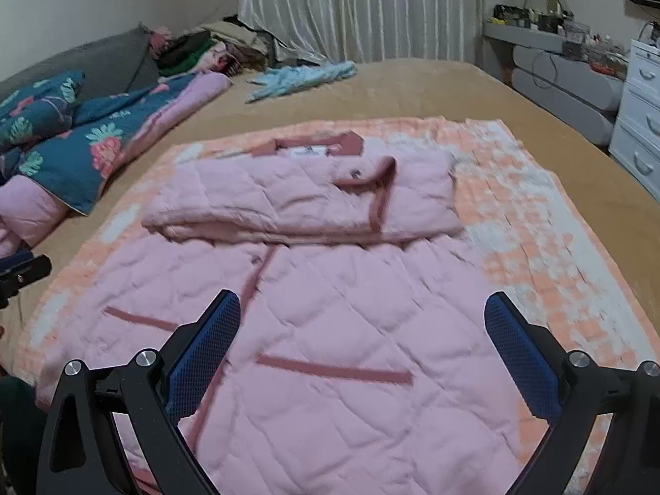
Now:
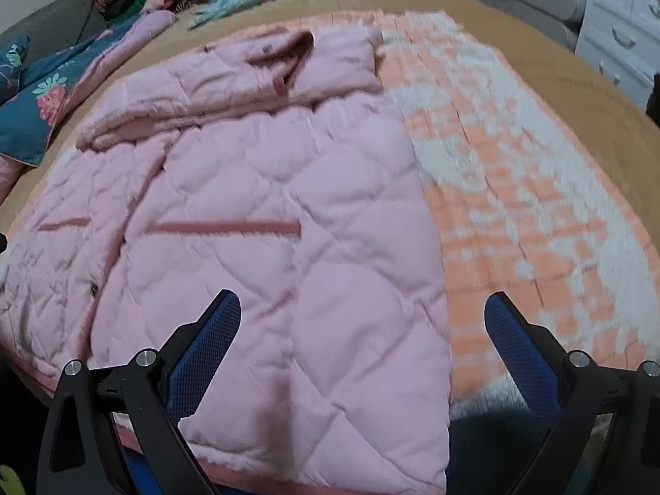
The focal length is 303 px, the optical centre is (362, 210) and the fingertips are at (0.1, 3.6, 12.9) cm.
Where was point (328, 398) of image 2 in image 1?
out of view
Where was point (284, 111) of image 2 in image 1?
[376, 247]
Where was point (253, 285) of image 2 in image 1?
[378, 425]
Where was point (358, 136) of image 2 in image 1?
[452, 289]
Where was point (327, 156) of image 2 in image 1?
[428, 310]
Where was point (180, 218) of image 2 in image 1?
[294, 356]
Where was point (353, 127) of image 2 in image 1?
[446, 278]
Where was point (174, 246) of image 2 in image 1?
[294, 383]
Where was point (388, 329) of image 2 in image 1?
[482, 455]
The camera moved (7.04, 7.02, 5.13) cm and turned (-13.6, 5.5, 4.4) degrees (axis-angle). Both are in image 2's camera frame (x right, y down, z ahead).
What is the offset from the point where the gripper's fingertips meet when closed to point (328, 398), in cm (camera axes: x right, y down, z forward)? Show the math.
In image 1: out of view, so can't triangulate
Estimated depth ≈ 13.1 cm
Right of the camera ≈ -1.8 cm
Down from the camera ≈ 9.5 cm
From the fingertips = (right, down, depth) - fingertips = (-1.8, 9.5, 13.1) - (0.1, 3.6, 12.9) = (-1.9, 5.9, 0.2) cm
Between the fingers? no
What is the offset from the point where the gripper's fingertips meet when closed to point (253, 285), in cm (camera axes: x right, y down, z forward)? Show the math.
In image 1: (378, 425)
Lens distortion: too large to triangulate
Estimated depth ≈ 17.5 cm
Right of the camera ≈ -6.8 cm
Down from the camera ≈ 4.6 cm
From the fingertips = (right, down, depth) - fingertips = (-6.8, 4.6, 17.5) - (0.1, 3.6, 12.9) = (-6.9, 1.0, 4.6) cm
Between the fingers? no
